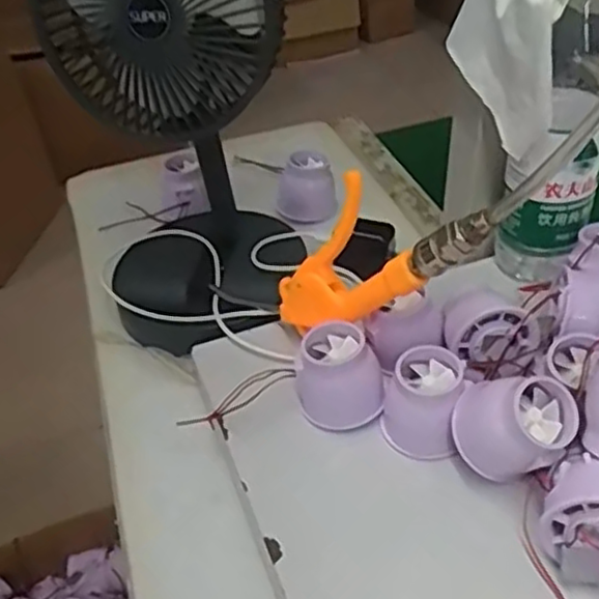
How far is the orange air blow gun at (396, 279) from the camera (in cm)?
46.7
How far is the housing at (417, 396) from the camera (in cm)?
46.1
